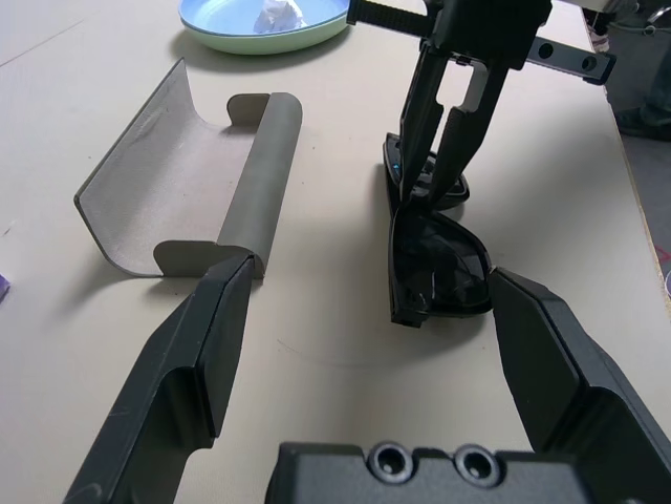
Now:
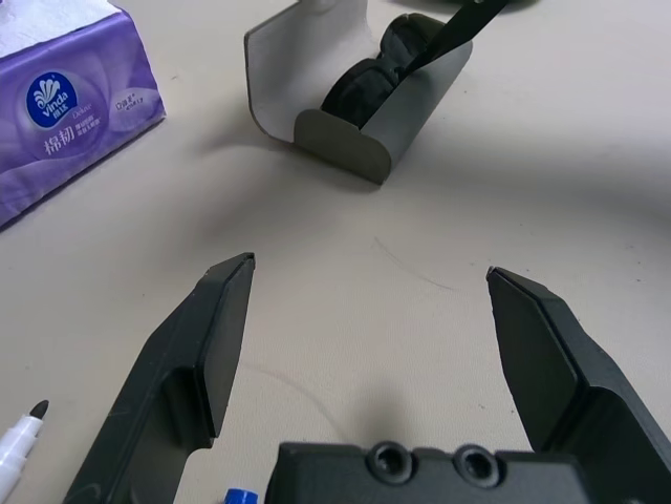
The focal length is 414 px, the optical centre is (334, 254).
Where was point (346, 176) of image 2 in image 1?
hidden
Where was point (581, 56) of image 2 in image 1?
[398, 88]
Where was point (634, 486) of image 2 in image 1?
on the gripper
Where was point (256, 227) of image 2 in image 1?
hidden
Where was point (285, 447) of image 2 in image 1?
on the gripper
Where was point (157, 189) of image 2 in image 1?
[27, 377]
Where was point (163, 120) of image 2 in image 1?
[8, 289]
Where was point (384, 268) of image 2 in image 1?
[290, 372]
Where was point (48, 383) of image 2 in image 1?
out of view
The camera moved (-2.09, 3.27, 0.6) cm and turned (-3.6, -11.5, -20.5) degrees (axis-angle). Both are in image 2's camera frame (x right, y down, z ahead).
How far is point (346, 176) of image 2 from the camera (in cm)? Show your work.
Match in image 1: hidden, so can't triangulate
Estimated depth ~ 22.9 cm
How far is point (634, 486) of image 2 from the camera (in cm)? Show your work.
Match in image 1: it moves with the camera, so can't triangulate
Estimated depth ~ 7.0 cm
